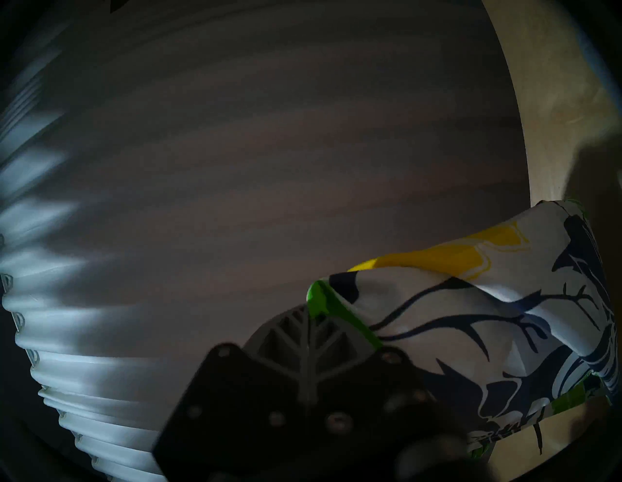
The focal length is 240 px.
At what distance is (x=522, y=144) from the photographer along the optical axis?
0.717 metres

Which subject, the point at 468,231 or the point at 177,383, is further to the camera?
the point at 177,383

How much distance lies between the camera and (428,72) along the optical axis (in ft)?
2.229

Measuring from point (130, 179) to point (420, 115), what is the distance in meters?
0.977

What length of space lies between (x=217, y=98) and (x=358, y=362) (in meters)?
0.836

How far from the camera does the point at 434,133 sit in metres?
0.713

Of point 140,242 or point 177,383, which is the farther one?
point 177,383

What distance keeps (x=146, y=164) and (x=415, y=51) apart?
95.6 cm

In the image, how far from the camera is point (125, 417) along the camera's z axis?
90.2 centimetres

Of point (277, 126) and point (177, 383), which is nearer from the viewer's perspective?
point (277, 126)

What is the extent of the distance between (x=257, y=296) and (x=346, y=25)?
3.081ft

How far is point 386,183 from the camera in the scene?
73.9 centimetres

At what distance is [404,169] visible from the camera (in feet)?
2.401

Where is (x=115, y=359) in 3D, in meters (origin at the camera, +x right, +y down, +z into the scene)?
(-0.820, 0.512, 0.859)

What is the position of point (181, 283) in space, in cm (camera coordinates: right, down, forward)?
(-43.6, 15.3, 79.2)

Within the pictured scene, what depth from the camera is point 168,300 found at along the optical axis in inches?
31.70

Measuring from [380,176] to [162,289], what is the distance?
0.837 metres

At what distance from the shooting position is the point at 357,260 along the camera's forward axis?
30.72 inches

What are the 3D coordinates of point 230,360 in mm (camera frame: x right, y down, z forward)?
(-25, 39, 72)

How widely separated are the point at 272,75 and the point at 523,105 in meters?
0.679

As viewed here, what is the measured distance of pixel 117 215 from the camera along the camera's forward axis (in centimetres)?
75.1
